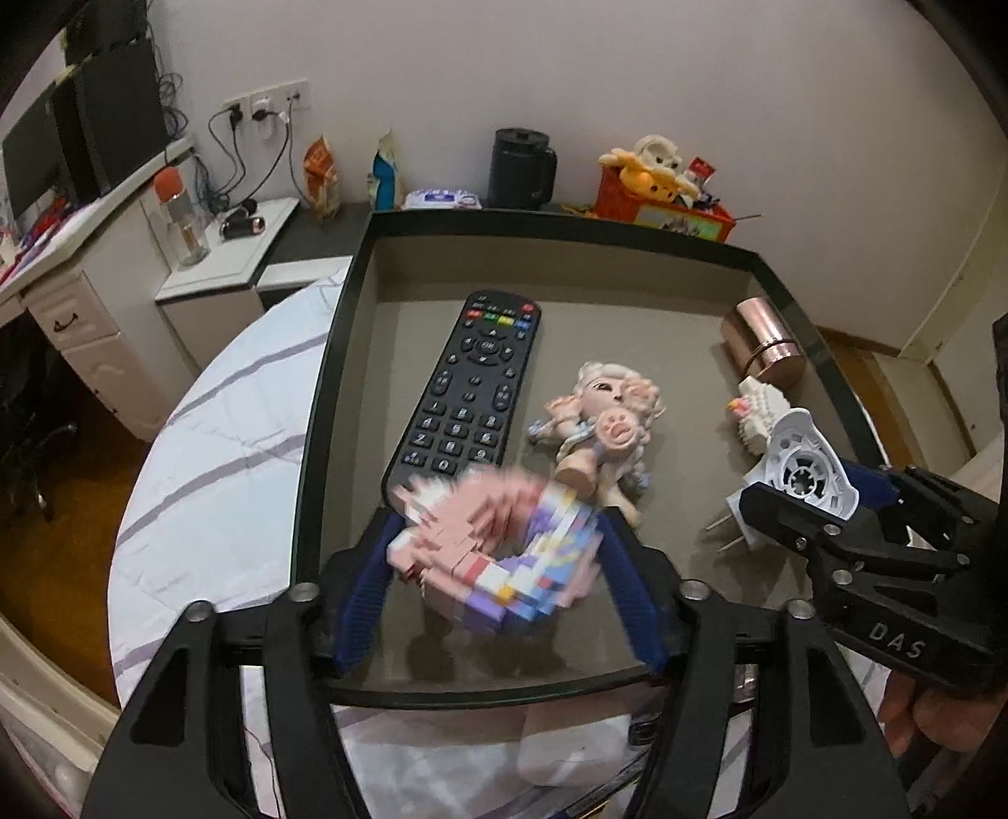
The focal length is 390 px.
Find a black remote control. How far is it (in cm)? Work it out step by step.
Pixel: (460, 424)
Edges: (427, 385), (509, 424)
Apparent size = √((509 − 427)² + (424 − 385)²) = 91 px
Actual size ≈ 4.2 cm
Depth = focal length × actual size ÷ apparent size = 390 × 4.2 ÷ 91 = 18.0 cm
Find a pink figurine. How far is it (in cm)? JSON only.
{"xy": [600, 424], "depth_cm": 12.6}
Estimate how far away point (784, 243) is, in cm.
105.4
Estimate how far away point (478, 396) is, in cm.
17.6
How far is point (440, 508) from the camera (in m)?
0.103
